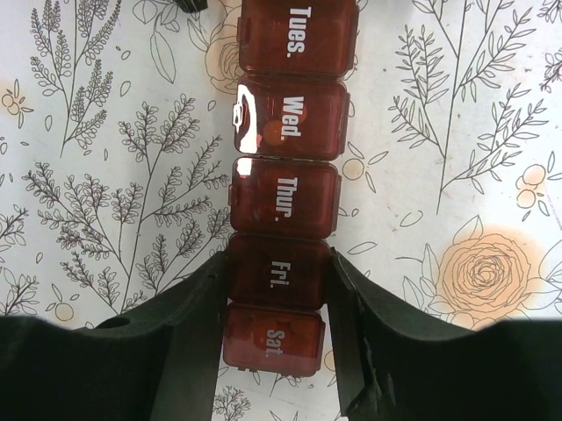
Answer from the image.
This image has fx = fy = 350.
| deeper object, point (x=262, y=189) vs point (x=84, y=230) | Point (x=84, y=230). |
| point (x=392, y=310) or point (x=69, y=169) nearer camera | Point (x=392, y=310). |
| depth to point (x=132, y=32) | 5 inches. |
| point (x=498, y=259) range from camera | 6 inches. |
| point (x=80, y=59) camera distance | 6 inches. |
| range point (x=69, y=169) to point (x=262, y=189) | 3 inches. |
